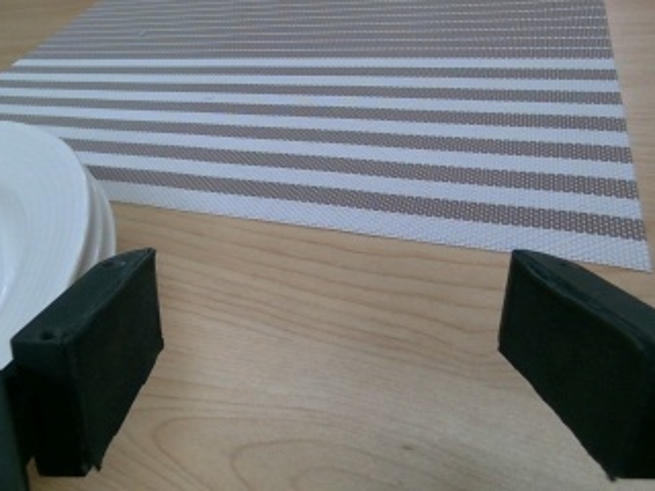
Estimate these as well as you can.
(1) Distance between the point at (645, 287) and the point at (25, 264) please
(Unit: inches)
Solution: I get 8.5 in.
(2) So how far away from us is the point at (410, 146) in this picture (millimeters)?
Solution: It's roughly 229 mm from the lens.
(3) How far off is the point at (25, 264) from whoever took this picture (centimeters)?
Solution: Estimated at 14.6 cm.
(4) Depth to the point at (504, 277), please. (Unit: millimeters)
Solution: Around 173 mm.
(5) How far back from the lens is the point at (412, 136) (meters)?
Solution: 0.235 m, roughly.
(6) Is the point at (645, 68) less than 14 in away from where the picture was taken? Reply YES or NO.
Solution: YES
